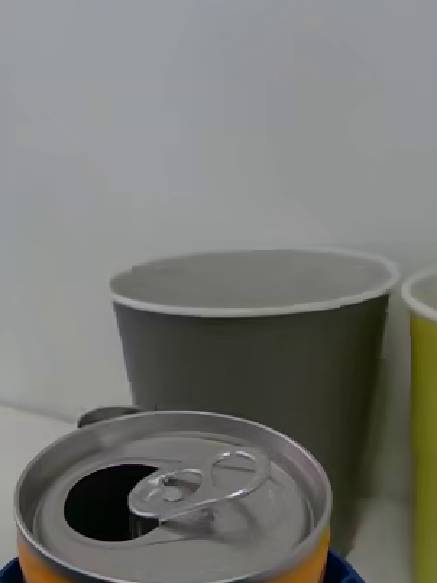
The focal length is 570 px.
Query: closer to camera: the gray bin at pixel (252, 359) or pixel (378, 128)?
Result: the gray bin at pixel (252, 359)
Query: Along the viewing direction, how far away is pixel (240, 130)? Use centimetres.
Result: 49.6 centimetres
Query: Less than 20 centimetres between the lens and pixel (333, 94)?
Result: no
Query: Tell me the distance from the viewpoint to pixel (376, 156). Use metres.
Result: 0.446 metres
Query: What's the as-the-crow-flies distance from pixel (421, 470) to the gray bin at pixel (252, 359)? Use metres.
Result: 0.127 metres
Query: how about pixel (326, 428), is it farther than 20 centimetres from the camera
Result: yes
